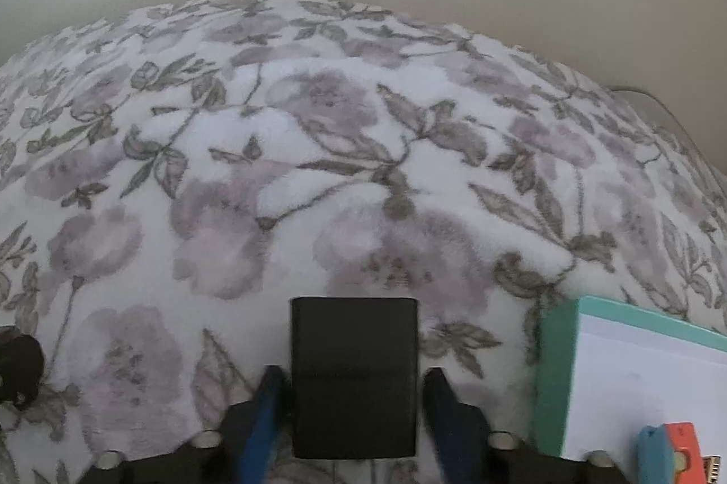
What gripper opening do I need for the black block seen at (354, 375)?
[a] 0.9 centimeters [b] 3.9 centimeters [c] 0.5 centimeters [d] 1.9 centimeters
[b]
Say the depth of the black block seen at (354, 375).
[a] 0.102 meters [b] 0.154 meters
[a]
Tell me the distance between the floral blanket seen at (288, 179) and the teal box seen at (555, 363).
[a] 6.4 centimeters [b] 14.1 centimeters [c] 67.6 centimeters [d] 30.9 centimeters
[b]
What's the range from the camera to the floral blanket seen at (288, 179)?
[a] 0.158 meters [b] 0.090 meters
[a]
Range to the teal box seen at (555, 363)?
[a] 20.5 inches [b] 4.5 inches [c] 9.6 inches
[b]
